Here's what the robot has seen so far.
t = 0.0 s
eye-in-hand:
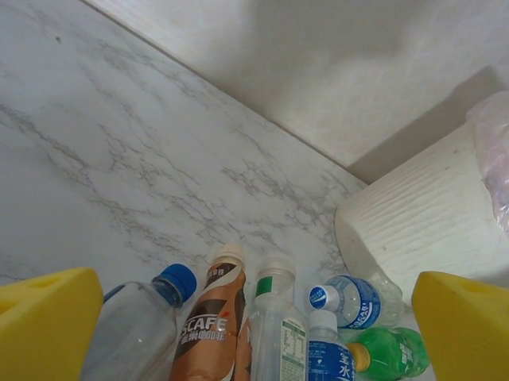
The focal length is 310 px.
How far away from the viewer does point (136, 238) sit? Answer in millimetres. 281 mm.
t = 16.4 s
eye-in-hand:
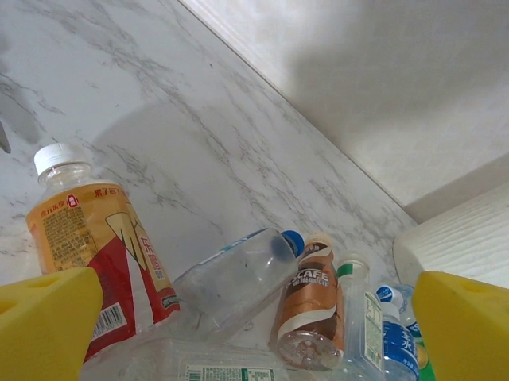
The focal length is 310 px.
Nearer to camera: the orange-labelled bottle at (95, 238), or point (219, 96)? The orange-labelled bottle at (95, 238).
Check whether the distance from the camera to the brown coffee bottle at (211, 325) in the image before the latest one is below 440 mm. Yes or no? Yes.
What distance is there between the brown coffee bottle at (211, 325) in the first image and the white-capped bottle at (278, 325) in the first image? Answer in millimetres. 65 mm.
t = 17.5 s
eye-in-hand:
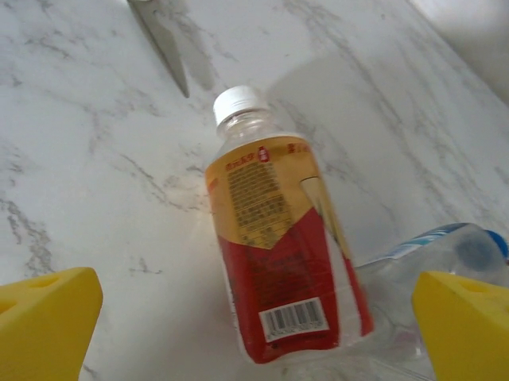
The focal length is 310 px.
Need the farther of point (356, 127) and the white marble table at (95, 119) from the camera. Point (356, 127).
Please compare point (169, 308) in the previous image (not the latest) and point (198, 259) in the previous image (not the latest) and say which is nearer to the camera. Point (169, 308) in the previous image (not the latest).
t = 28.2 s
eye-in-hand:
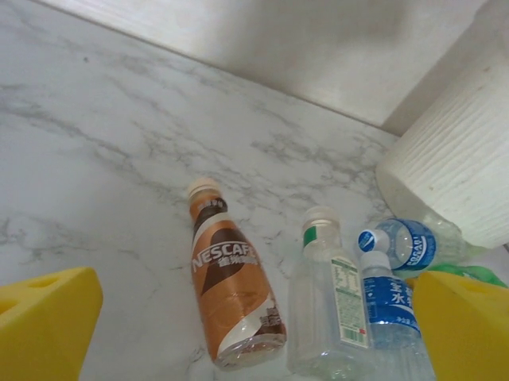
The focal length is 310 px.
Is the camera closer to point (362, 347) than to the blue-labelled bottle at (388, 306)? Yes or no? Yes.
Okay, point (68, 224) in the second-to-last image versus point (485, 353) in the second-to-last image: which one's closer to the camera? Point (485, 353) in the second-to-last image.
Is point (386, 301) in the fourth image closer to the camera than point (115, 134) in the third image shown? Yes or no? No.
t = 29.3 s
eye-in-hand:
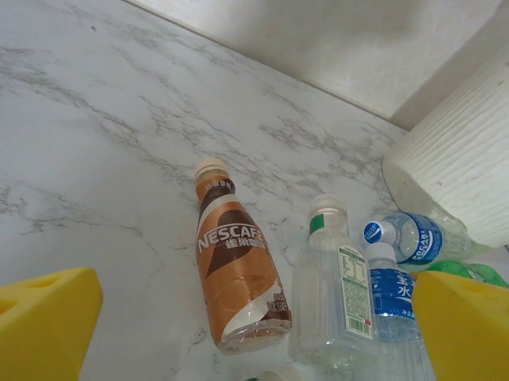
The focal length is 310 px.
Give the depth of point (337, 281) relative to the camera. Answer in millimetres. 249 mm.
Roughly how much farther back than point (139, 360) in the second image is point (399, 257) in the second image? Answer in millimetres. 389 mm.
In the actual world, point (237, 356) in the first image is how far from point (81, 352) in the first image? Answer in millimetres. 157 mm.
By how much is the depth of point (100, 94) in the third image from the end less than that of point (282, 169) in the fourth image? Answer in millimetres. 258 mm.
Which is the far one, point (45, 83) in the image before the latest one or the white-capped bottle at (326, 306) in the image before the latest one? Point (45, 83) in the image before the latest one.
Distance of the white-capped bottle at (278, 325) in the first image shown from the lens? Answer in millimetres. 266 mm.
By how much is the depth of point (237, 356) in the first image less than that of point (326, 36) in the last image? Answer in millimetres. 288 mm.
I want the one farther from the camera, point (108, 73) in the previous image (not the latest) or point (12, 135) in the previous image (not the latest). Point (108, 73) in the previous image (not the latest).
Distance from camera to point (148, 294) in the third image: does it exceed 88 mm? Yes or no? Yes.
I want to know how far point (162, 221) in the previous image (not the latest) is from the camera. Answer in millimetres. 290 mm.
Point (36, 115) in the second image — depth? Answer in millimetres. 238 mm.
